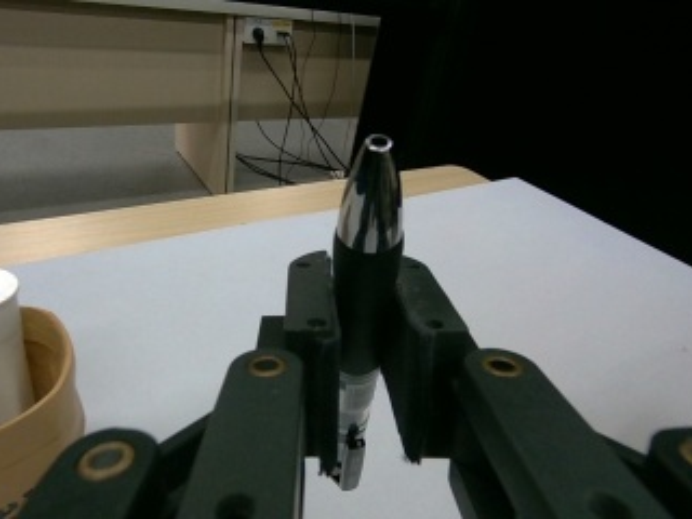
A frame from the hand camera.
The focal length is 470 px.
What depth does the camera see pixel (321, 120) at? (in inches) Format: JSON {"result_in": 71}
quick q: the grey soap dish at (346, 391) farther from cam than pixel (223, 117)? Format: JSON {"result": null}
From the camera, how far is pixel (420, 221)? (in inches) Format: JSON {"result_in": 19}
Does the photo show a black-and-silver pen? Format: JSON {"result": true}
